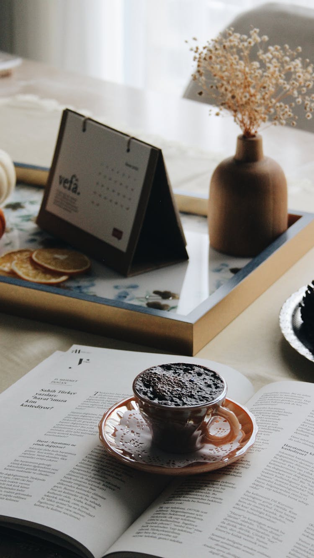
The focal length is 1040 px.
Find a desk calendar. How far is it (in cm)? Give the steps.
Location: (111, 198)
Opposite edges: (59, 129), (162, 265)
Span in pixels = √((162 - 59)² + (265 - 129)²) = 171 px
True span ≈ 18.1 cm
Depth = focal length · true span / span in pixels = 1040 · 18.1 / 171 = 110.1 cm
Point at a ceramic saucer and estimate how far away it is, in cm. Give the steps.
Location: (153, 459)
Opposite edges: (100, 438), (250, 447)
Span in pixels = √((250 - 100)² + (447 - 438)²) = 150 px
True span ≈ 11.2 cm
Depth = focal length · true span / span in pixels = 1040 · 11.2 / 150 = 77.7 cm
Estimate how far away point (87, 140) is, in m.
1.146
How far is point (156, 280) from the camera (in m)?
1.056
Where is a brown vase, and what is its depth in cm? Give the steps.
Location: (247, 201)
Opposite edges: (240, 255), (256, 136)
Span in pixels = √((256 - 240)² + (255 - 136)²) = 120 px
True span ≈ 12.8 cm
Depth = focal length · true span / span in pixels = 1040 · 12.8 / 120 = 110.9 cm
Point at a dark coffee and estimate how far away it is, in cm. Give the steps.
Location: (178, 385)
Opposite edges: (134, 384), (223, 385)
Span in pixels = √((223 - 134)² + (385 - 384)²) = 89 px
True span ≈ 6.6 cm
Depth = focal length · true span / span in pixels = 1040 · 6.6 / 89 = 77.1 cm
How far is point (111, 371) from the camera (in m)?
0.886
